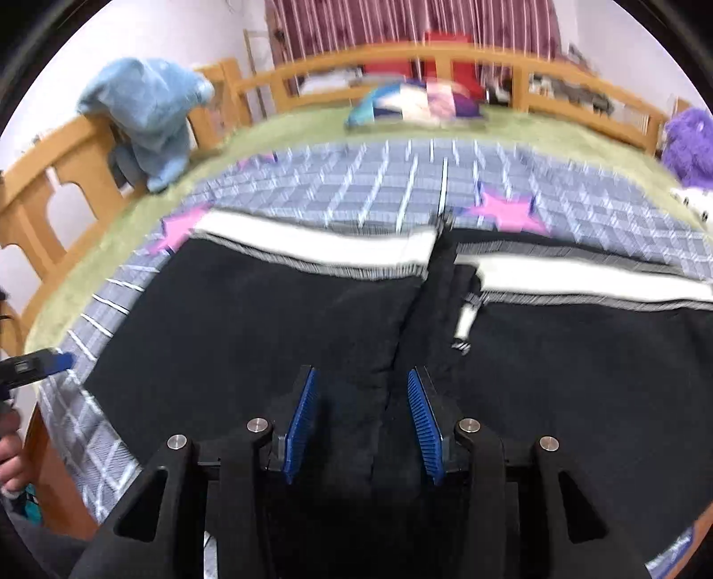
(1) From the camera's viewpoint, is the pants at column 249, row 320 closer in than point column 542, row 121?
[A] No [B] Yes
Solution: B
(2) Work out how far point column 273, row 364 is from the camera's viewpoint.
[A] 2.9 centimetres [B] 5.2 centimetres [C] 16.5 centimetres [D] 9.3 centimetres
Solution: C
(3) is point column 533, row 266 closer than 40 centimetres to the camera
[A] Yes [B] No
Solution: A
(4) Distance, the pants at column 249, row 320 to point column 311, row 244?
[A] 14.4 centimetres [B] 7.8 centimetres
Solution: B
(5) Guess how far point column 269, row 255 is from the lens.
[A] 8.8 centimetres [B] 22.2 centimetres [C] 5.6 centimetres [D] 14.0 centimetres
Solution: B
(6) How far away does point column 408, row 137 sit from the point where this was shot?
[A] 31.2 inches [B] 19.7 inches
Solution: B
